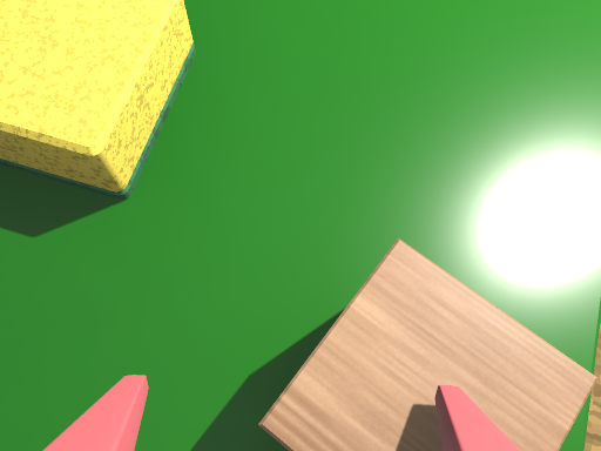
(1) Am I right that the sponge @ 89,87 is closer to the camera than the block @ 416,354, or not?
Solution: no
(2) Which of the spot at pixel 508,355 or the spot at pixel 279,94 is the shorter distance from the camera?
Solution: the spot at pixel 508,355
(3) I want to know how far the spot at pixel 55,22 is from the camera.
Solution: 0.187 m
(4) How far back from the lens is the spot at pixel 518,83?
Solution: 0.227 m
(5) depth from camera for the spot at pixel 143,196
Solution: 0.204 m
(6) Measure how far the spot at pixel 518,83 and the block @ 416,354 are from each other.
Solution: 0.147 m
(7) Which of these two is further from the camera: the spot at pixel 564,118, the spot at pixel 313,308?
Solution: the spot at pixel 564,118
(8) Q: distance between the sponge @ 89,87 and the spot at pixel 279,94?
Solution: 0.076 m
